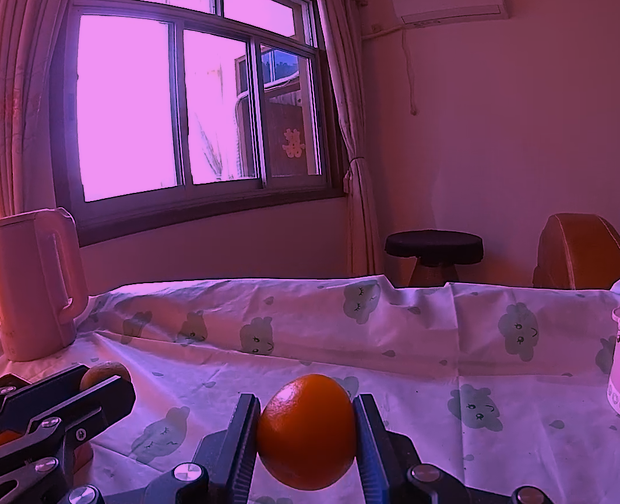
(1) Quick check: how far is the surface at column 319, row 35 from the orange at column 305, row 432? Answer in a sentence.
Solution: The 3D distance between the surface at column 319, row 35 and the orange at column 305, row 432 comes to 9 ft.
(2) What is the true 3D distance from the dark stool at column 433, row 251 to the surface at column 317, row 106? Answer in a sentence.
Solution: From the dark stool at column 433, row 251 to the surface at column 317, row 106 it is 4 ft.
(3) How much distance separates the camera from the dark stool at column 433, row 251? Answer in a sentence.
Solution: The depth of the dark stool at column 433, row 251 is 6 ft.
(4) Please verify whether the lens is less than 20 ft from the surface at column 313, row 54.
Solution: Yes.
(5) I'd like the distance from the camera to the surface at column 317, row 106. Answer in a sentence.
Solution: The camera depth at the surface at column 317, row 106 is 7 ft.
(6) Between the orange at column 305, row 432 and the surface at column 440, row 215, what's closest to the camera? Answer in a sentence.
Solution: Comparing the orange at column 305, row 432 and the surface at column 440, row 215, the smaller distance from the camera belongs to the orange at column 305, row 432.
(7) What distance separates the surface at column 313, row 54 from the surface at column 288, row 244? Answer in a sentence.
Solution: The surface at column 288, row 244 lies at a distance from the surface at column 313, row 54 of about 4 ft.
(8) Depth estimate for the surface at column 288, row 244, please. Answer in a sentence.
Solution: The distance from the camera to the surface at column 288, row 244 is 7 ft.
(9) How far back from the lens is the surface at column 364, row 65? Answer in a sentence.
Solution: The distance between the lens and the surface at column 364, row 65 is 8 ft.
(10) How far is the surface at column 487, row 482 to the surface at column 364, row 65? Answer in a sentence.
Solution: Going straight from the surface at column 487, row 482 to the surface at column 364, row 65 covers 9 ft.
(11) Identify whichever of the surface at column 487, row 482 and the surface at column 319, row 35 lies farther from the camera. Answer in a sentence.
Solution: As for the surface at column 487, row 482 and the surface at column 319, row 35, the farther away is the surface at column 319, row 35.
